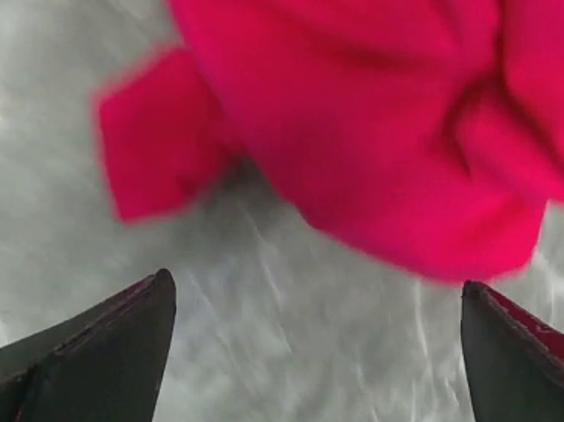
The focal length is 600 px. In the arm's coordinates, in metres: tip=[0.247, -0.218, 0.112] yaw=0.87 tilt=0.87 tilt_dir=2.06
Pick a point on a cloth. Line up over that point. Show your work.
Cloth: pixel (430, 38)
Spot straight below the gripper: (224, 240)
Offset right in the image ≈ 0.052 m
Offset up in the image ≈ 0.073 m
Image right, in the arm's axes = (cos(yaw), sin(yaw)) = (cos(0.87), sin(0.87)) = (0.645, 0.764)
Image up, in the arm's axes = (-sin(yaw), cos(yaw)) = (-0.764, 0.645)
Move = offset right × image right + offset up × image up = 0.052 × (0.645, 0.764) + 0.073 × (-0.764, 0.645) = (-0.022, 0.087) m
New position = tip + move = (0.247, -0.218) + (-0.022, 0.087) = (0.225, -0.131) m
Distance to move = √((-0.022)² + 0.087²) = 0.090 m
Already lined up (within 0.02 m)? 0.090 ≥ 0.02, so no
